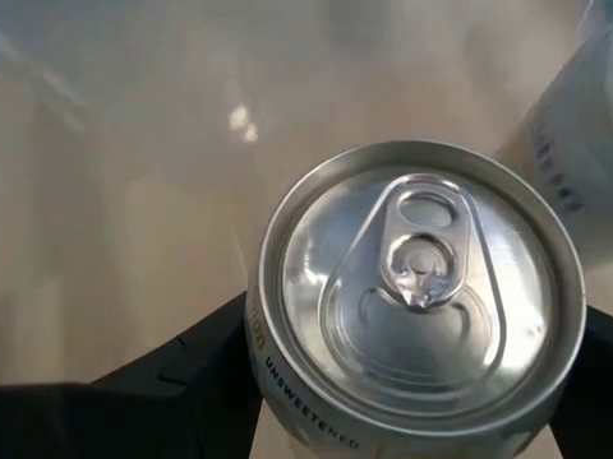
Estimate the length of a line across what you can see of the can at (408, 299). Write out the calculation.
Real size ≈ 6.1 cm
Opposite edges: (248, 299), (584, 299)
Size in the image = 584 - 248 = 336 px
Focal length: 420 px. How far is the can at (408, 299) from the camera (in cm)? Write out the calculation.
Distance = focal length × real size / size in the image = 420 × 6.1 / 336 = 7.6 cm
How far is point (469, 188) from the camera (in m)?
0.086
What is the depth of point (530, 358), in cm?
7.0
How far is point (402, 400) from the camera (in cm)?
6.5
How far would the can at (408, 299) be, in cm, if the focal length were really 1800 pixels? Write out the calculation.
Distance = focal length × real size / size in the image = 1800 × 6.1 / 336 = 32.7 cm
